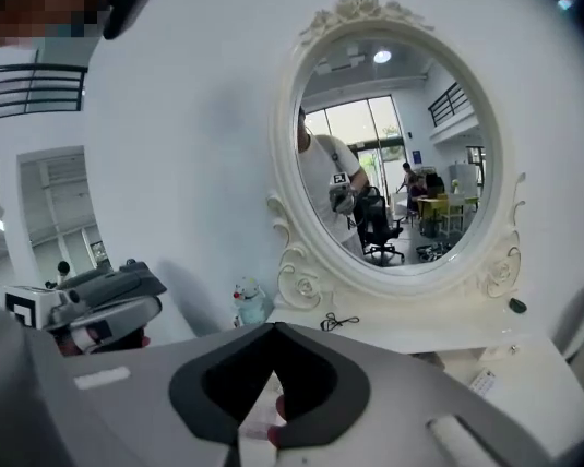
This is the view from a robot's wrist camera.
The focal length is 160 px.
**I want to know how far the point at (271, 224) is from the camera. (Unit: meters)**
0.441 m.

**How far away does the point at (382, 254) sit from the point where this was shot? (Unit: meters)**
2.744 m.

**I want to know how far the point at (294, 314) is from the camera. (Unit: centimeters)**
44.1 cm.

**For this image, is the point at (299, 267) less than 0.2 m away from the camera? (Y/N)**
N.

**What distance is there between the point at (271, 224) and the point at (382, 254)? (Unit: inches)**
112.8 in.

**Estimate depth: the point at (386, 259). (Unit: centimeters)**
270.1 cm.

